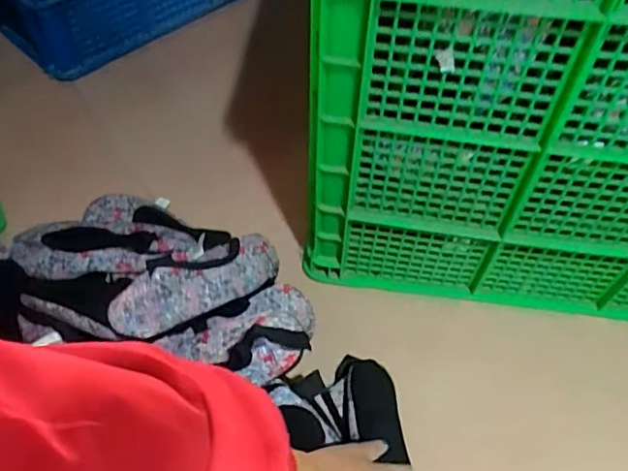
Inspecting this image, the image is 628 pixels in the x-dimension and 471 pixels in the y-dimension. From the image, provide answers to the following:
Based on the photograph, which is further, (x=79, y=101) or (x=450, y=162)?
(x=79, y=101)

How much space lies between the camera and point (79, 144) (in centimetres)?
108.8

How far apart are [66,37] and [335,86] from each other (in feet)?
2.294

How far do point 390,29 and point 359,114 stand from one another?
0.092 m

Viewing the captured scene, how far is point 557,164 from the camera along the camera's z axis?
1.943 feet

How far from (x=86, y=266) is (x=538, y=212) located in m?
0.539

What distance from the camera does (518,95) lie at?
1.762 ft

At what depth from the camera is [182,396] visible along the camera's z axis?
1.198ft

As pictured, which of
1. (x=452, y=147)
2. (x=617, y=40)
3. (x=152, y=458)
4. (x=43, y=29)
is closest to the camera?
(x=152, y=458)

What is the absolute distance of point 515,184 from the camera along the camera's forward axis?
624 millimetres

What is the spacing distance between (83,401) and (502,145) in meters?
0.454

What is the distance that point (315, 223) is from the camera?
0.730 meters

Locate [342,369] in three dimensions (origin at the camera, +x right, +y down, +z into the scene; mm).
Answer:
(36, 169, 726)

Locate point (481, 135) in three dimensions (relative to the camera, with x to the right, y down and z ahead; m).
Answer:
(0.167, -0.100, 0.576)

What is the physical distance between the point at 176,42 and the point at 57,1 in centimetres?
22.1

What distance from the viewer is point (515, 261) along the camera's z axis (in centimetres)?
73.4

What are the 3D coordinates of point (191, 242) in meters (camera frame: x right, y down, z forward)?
(-0.151, 0.009, 0.710)

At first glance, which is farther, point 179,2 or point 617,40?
point 179,2

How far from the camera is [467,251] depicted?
2.400 feet

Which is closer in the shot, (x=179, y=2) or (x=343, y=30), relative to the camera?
(x=343, y=30)

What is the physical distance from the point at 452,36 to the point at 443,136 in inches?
4.39

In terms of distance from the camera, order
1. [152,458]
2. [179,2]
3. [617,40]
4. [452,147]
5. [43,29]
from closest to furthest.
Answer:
[152,458], [617,40], [452,147], [43,29], [179,2]

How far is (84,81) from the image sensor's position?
1.042 m
